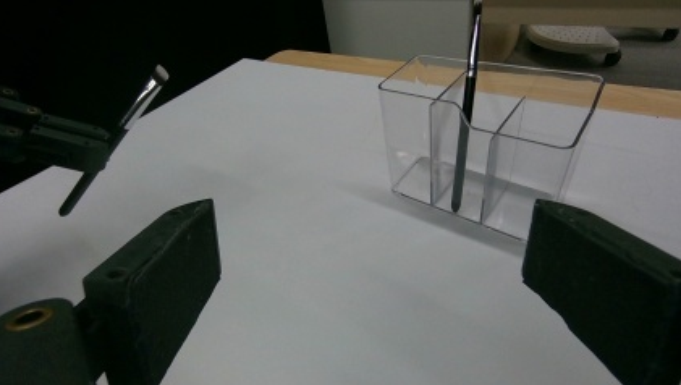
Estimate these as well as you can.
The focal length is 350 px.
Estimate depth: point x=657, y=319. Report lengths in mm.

approximately 63 mm

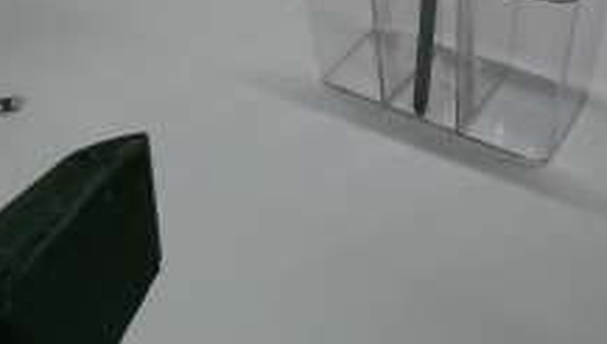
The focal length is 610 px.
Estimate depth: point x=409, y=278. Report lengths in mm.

approximately 235 mm

